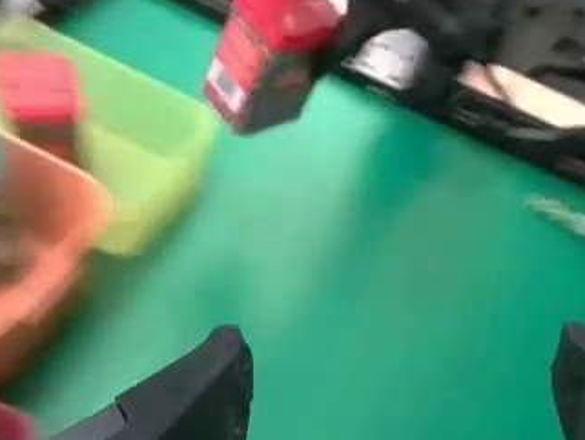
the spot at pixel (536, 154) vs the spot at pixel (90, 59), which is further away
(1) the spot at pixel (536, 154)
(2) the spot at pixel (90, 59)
1
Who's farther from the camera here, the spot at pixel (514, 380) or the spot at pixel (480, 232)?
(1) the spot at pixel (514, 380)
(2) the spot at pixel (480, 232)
2
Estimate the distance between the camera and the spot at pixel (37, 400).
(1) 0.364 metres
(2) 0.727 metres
1
